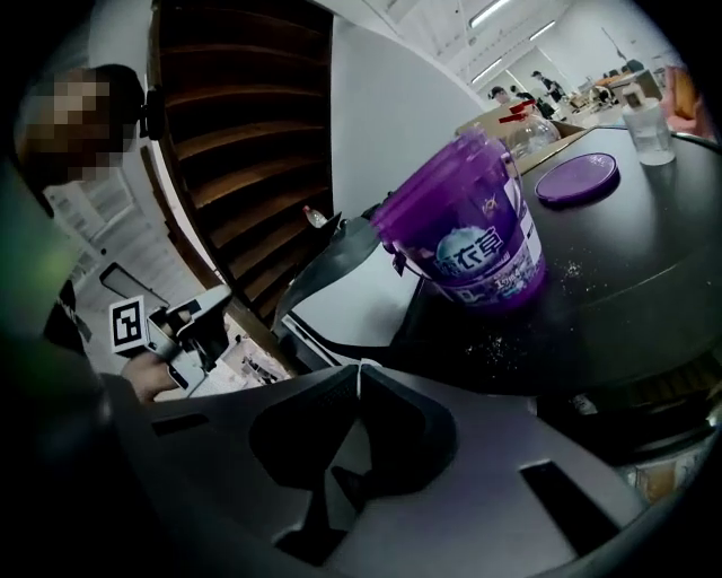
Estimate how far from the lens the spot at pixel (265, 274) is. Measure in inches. It's about 54.4 in away.
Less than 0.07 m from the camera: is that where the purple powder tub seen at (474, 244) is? No
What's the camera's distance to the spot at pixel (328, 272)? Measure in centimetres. Somewhere near 45.5 cm.
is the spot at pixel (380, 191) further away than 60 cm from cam Yes
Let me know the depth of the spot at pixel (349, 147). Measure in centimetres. Depth: 122.2 cm.
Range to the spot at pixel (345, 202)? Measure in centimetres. Somewhere near 162.0 cm.
